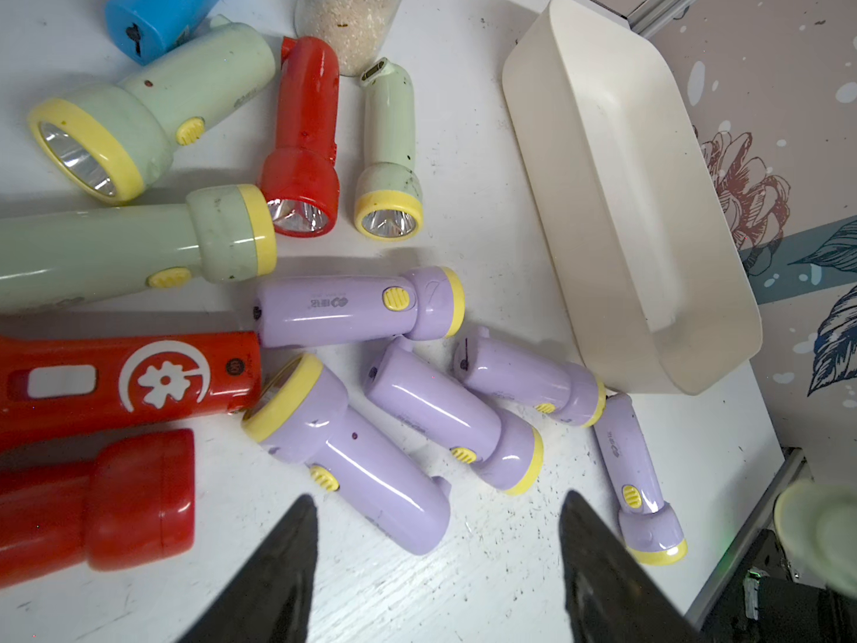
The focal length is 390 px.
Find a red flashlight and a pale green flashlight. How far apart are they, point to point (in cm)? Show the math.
Red flashlight: at (297, 174), depth ≈ 21.2 cm
Pale green flashlight: at (390, 199), depth ≈ 24.1 cm
Difference in the image plane ≈ 4.7 cm
Depth difference = 24.1 − 21.2 = 2.9 cm
Distance = √(difference in the image plane² + depth difference²) = √(4.7² + 2.9²) = 5.5 cm
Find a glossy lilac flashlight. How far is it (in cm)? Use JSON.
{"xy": [308, 311], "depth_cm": 20.1}
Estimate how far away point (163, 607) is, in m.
0.17
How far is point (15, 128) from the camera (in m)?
0.18
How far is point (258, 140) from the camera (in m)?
0.25
